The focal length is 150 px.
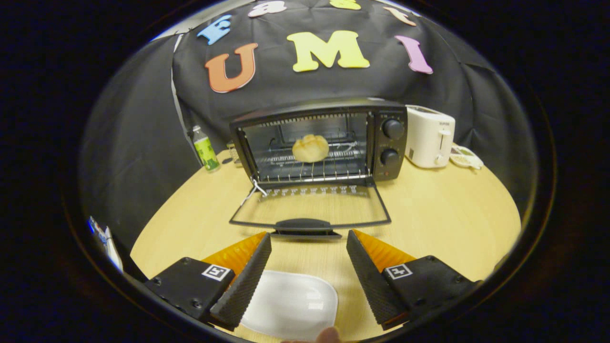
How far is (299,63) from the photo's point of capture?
494 mm

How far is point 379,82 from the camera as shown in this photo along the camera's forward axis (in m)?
0.503

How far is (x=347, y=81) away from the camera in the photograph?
1.717 ft

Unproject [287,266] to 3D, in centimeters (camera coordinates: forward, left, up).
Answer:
(18.1, 3.2, -15.3)

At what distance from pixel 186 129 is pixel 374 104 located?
949 millimetres

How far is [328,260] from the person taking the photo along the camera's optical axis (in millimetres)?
185

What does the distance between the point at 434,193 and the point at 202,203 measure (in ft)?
1.914

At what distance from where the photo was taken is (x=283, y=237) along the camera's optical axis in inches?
8.32

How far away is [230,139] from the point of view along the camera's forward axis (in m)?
0.695

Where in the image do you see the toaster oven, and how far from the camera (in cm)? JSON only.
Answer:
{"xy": [390, 144], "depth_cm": 24.8}

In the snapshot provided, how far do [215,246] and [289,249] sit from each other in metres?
0.148

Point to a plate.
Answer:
(291, 305)

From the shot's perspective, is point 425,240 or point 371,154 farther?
point 371,154

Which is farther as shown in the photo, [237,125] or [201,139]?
[201,139]

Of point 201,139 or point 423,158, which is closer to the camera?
point 423,158

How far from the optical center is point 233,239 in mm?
231

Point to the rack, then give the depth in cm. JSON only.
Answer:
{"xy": [314, 168], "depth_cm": 33.2}

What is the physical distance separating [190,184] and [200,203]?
0.576 feet

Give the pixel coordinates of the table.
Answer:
[443,224]

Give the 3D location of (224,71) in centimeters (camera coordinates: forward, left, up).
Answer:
(49.1, 42.0, 58.5)

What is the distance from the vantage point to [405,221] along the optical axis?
0.724 feet

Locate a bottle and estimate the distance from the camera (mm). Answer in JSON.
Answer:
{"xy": [205, 148], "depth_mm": 438}
